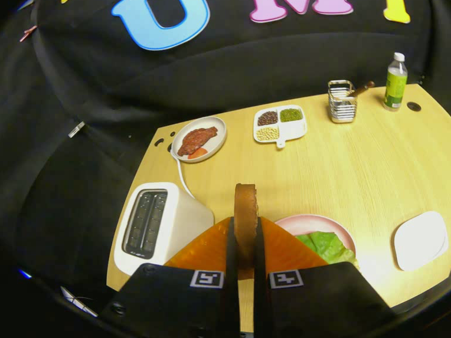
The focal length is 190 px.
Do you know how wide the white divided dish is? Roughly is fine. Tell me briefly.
Best guess: 16 centimetres.
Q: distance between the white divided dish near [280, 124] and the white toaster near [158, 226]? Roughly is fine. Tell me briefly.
I'd say 45 centimetres.
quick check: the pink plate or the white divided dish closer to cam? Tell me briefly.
The pink plate, I think.
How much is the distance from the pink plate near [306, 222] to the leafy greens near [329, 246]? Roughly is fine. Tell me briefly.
It's about 8 centimetres.
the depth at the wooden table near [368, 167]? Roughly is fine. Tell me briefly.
I'd estimate 39 centimetres.
